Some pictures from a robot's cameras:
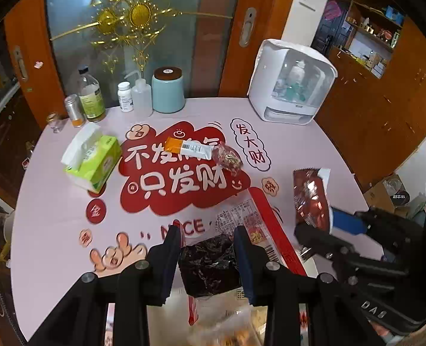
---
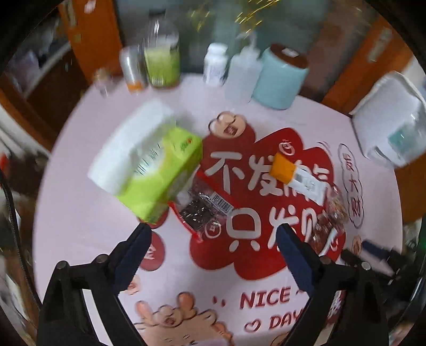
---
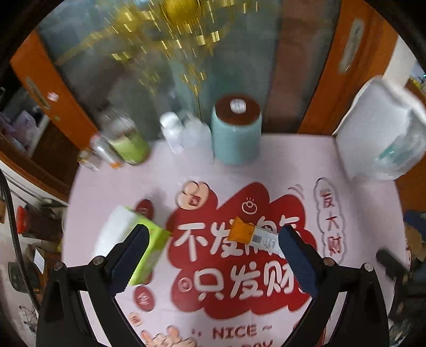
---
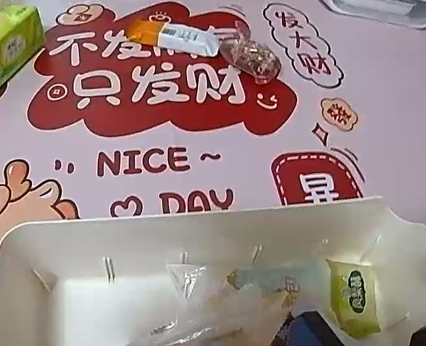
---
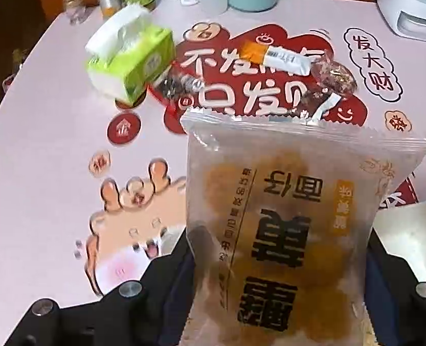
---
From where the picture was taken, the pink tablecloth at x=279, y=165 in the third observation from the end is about 37.9 cm away.
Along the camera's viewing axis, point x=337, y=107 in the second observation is 38.8 cm out.
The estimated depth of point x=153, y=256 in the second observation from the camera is 21.8 cm.
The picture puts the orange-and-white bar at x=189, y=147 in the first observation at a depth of 47.6 cm.
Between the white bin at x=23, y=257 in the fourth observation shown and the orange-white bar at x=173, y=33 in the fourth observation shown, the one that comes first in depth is the white bin.
